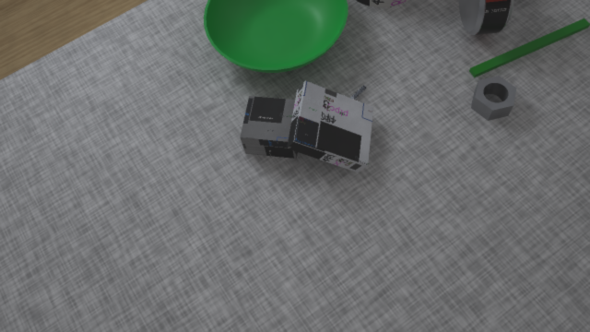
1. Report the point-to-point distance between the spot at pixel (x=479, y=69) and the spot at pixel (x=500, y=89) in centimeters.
3.5cm.
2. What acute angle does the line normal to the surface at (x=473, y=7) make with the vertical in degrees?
90 degrees.
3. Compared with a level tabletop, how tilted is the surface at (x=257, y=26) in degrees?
0 degrees.
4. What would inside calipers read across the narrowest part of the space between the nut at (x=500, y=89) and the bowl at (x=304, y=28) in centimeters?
15.3cm.
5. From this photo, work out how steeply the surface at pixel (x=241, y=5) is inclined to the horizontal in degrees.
34 degrees.
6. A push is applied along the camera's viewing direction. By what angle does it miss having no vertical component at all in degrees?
63 degrees.
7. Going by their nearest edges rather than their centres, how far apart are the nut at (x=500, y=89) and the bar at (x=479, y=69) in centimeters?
1.7cm.
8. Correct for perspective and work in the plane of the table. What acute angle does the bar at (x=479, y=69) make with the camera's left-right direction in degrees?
24 degrees.
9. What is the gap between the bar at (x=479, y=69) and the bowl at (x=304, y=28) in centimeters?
14.5cm.
